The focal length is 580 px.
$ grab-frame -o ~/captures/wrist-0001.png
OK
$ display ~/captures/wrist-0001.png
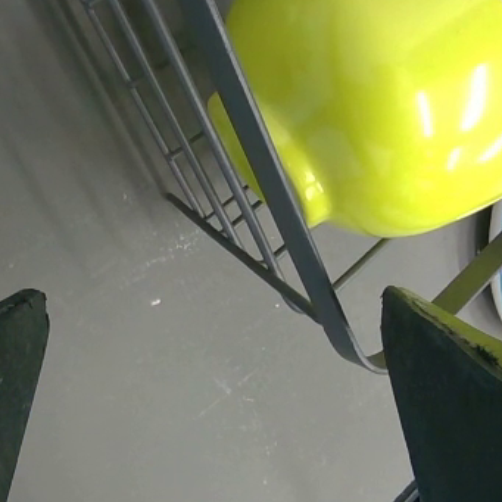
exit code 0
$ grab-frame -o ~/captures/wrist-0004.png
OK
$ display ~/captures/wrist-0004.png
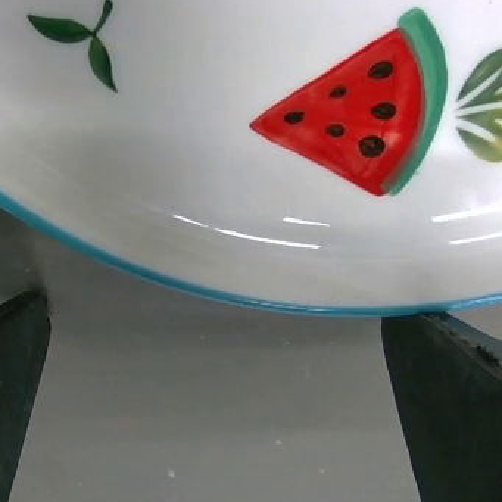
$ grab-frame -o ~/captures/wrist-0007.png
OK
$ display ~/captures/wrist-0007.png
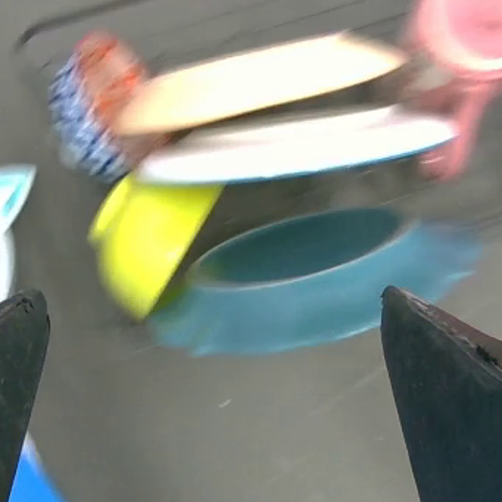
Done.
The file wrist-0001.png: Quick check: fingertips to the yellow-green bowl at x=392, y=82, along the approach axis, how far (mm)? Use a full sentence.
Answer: Along the tool axis, the yellow-green bowl at x=392, y=82 sits beyond the tool tip by 34 mm.
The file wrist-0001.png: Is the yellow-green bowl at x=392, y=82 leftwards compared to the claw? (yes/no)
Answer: no
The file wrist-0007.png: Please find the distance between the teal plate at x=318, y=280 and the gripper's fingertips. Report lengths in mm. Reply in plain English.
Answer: Distance from the fingertips to the teal plate at x=318, y=280: 157 mm.
